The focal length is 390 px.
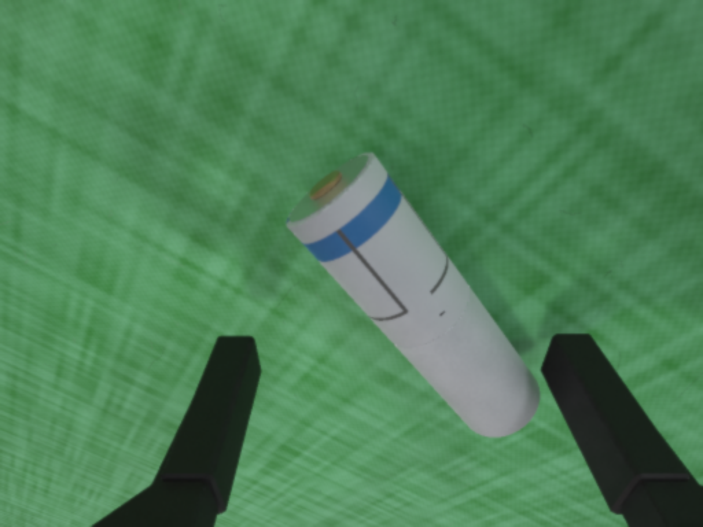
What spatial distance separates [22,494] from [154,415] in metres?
0.17

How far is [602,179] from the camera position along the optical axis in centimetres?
7.5

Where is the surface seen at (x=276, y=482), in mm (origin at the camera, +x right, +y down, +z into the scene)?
(-33, 97, 175)

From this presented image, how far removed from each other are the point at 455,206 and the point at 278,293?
5.2 cm

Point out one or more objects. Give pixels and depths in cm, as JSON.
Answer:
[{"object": "battery", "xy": [415, 294], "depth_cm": 7.3}]

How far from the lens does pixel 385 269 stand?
0.231 feet

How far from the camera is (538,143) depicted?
7.3 cm

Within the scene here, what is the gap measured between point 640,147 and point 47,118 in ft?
0.40

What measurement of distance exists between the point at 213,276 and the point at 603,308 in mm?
98

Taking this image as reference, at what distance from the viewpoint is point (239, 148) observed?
84mm

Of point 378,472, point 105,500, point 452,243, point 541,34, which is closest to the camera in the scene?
point 541,34

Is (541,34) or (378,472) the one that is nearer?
(541,34)

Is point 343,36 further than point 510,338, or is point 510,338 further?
point 510,338

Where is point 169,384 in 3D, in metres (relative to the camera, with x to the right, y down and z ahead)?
(-0.066, 0.044, 0.143)

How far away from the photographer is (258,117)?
7.9cm

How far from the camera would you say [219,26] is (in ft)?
0.23

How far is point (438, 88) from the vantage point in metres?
0.07

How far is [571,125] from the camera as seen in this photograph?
7.0 cm
